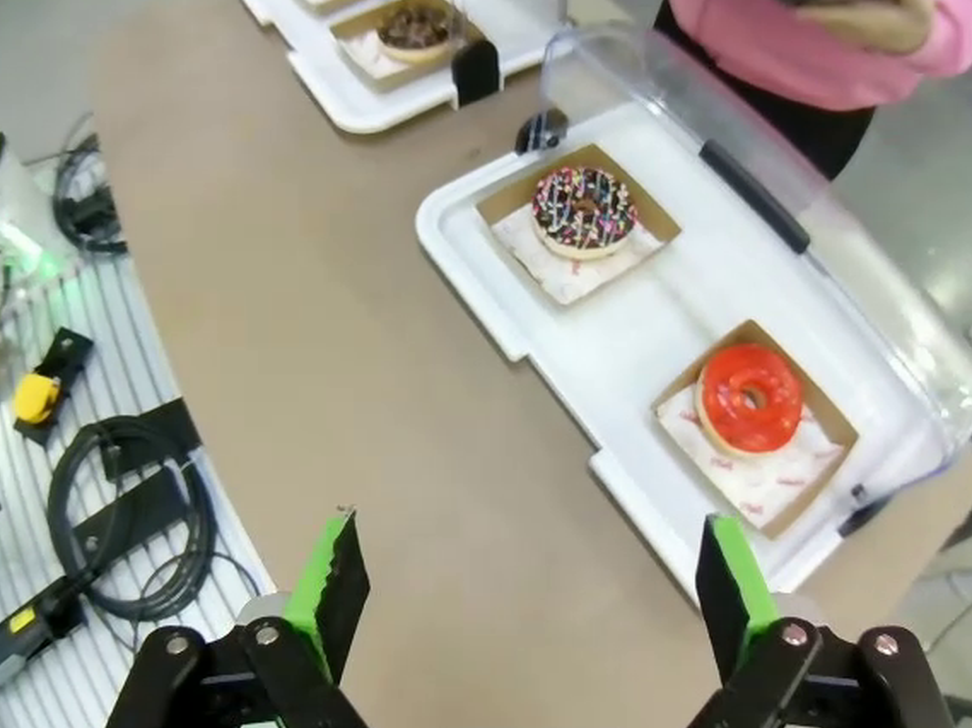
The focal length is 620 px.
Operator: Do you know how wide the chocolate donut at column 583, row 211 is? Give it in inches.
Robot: Approx. 3.7 inches.
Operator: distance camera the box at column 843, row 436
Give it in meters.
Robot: Approx. 0.477 meters.
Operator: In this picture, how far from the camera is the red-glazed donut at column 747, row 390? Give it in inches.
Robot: Approx. 19.2 inches.
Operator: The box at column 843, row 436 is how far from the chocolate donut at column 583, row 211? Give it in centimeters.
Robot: Approx. 30.0 centimeters.
